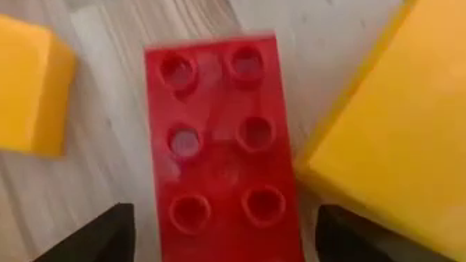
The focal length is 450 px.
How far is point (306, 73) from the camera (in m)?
0.122
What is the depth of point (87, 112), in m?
0.126
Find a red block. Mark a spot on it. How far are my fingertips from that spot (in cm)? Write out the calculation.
Where the fingertips would meet: pixel (231, 228), depth ≈ 11.0 cm
Red block: pixel (226, 173), depth ≈ 9.7 cm
Ahead = object depth - fingertip depth = 9.7 - 11.0 = -1.3 cm
Right of the fingertips ≈ -0.2 cm
Down from the fingertips ≈ -1.4 cm
Total distance = √(ahead² + right² + down²) = √((-1.3)² + (-0.2)² + (-1.4)²) = 1.9 cm
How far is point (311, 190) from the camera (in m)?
0.112
